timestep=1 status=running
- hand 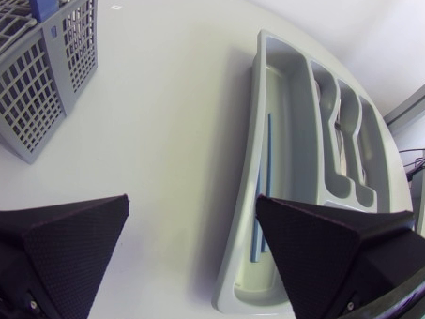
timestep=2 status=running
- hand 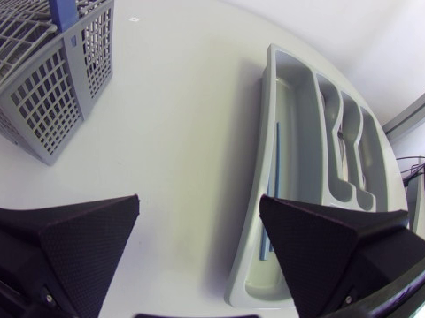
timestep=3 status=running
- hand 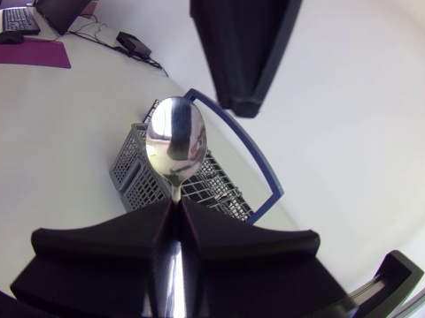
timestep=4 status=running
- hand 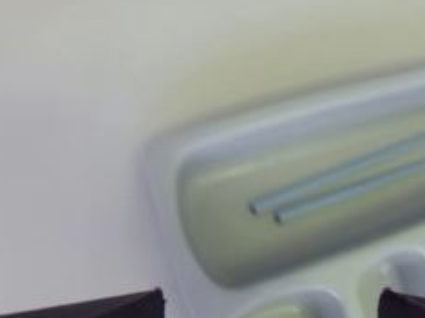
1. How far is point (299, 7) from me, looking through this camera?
Approximately 276 mm.
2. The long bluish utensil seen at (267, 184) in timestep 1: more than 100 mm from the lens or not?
Yep.
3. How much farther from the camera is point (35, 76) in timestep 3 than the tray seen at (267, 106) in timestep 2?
122 mm.
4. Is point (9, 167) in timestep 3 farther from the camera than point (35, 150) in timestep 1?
Yep.
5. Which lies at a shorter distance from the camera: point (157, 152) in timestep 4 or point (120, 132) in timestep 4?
Point (157, 152) in timestep 4.
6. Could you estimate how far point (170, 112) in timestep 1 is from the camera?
Approximately 231 mm.
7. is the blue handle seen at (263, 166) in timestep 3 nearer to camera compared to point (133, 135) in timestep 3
Yep.
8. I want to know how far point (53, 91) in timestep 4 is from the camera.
Approximately 243 mm.
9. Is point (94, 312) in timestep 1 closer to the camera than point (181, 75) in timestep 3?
Yep.
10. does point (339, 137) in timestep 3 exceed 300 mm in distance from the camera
Yep.
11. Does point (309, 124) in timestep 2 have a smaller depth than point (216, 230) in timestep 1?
Nope.
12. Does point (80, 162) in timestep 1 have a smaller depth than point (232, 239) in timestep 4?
Yep.
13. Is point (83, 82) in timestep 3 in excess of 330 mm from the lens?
Yep.
